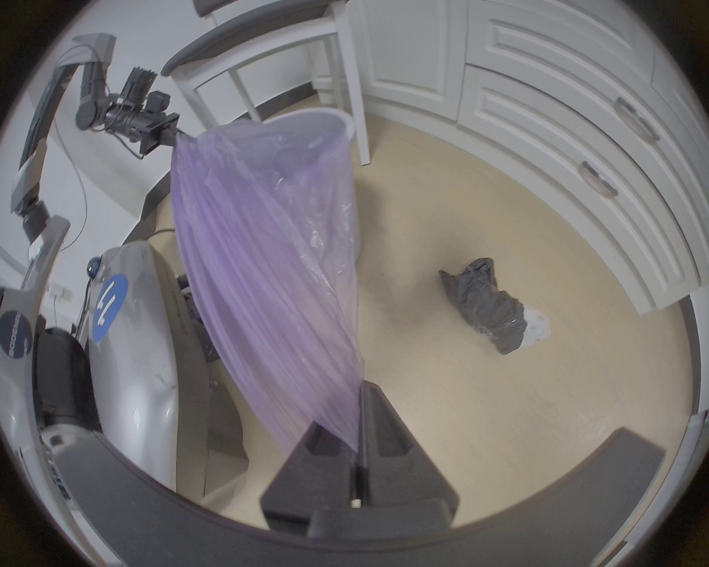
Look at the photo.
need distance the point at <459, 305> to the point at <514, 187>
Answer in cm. Roughly 41.3 centimetres in a straight line.
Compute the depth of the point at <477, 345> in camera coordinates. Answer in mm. 286 millimetres from the camera.
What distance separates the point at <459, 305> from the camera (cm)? The depth is 29.6 centimetres.
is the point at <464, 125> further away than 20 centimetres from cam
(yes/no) yes
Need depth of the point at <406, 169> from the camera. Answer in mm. Its depth is about 467 millimetres.
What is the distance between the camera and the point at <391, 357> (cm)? Depth: 30.4 centimetres.
